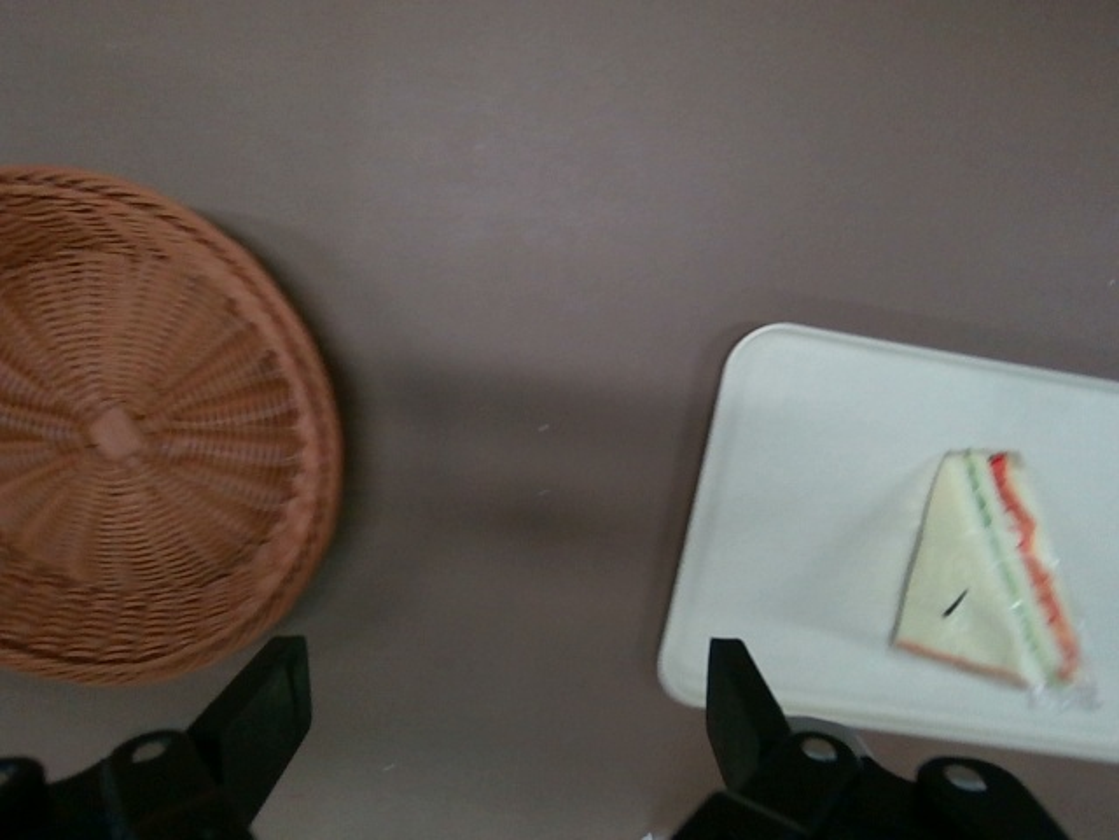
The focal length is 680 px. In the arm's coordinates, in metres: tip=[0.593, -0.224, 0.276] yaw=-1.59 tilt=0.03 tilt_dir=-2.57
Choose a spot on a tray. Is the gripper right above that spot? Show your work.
Tray: at (833, 427)
Where the gripper would land: (534, 429)
Gap right in the picture ≈ 0.190 m
Gap up in the picture ≈ -0.002 m
Picture right, in the arm's axes = (cos(yaw), sin(yaw)) = (cos(-1.59), sin(-1.59)) = (-0.019, -1.000)
Picture up, in the arm's axes = (-sin(yaw), cos(yaw)) = (1.000, -0.019)
Move = gap right * picture right + gap up * picture up = 0.190 * (-0.019, -1.000) + (-0.002) * (1.000, -0.019) = (-0.006, -0.190) m
Target = tip + move = (0.593, -0.224) + (-0.006, -0.190) = (0.587, -0.414) m
Length of the move = sqrt((-0.006)^2 + (-0.190)^2) = 0.190 m
Lined up (within 0.02 m)? 0.190 >= 0.02, so no
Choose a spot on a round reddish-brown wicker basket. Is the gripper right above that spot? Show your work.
Round reddish-brown wicker basket: at (172, 438)
Where the gripper would land: (534, 429)
Gap right in the picture ≈ -0.222 m
Gap up in the picture ≈ 0.001 m
Picture right, in the arm's axes = (cos(yaw), sin(yaw)) = (cos(-1.59), sin(-1.59)) = (-0.019, -1.000)
Picture up, in the arm's axes = (-sin(yaw), cos(yaw)) = (1.000, -0.019)
Move = gap right * picture right + gap up * picture up = -0.222 * (-0.019, -1.000) + 0.001 * (1.000, -0.019) = (0.005, 0.222) m
Target = tip + move = (0.593, -0.224) + (0.005, 0.222) = (0.598, -0.002) m
Length of the move = sqrt(0.005^2 + 0.222^2) = 0.222 m
Lined up (within 0.02 m)? 0.222 >= 0.02, so no
